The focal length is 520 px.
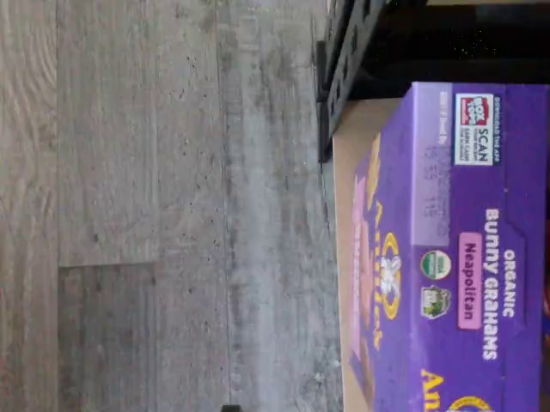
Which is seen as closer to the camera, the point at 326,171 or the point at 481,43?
the point at 481,43

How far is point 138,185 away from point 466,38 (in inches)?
11.15

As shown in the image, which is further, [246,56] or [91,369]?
[246,56]

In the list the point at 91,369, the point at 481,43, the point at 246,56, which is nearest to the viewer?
the point at 481,43

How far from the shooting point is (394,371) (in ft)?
0.644

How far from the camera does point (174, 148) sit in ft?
1.491

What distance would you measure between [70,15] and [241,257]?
0.265m

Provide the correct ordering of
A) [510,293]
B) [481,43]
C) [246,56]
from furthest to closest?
[246,56] → [481,43] → [510,293]

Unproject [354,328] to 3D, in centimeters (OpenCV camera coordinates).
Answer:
(4.4, 6.8, 31.4)

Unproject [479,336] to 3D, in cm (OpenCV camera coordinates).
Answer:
(6.5, 4.0, 17.1)

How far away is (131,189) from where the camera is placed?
450 millimetres

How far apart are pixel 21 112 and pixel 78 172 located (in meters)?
0.074

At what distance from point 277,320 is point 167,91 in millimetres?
223

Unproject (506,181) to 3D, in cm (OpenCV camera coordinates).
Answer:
(7.5, -1.1, 17.6)

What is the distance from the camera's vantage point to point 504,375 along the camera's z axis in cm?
17.0

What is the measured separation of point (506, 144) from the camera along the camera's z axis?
0.580ft

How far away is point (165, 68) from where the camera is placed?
0.462 meters

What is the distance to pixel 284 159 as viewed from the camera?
456 mm

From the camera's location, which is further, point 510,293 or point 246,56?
point 246,56

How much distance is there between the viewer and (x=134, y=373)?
0.433m

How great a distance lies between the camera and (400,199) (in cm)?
19.4

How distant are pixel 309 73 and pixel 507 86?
0.302 metres

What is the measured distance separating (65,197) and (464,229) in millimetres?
370
